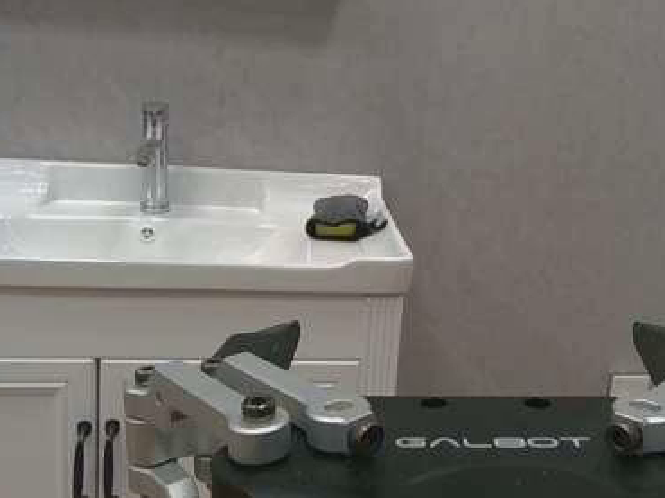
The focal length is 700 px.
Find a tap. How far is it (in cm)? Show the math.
Position in the image: (157, 114)
Edge pixels: (151, 101), (153, 212)
Size in pixels = sqrt((153 - 151)^2 + (212 - 101)^2) = 111 px
Actual size: about 19.3 cm
Distance from the camera = focal length * actual size / size in pixels = 700 * 19.3 / 111 = 121.7 cm
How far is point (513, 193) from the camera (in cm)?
141.0
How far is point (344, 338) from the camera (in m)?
0.91
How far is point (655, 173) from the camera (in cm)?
146.0
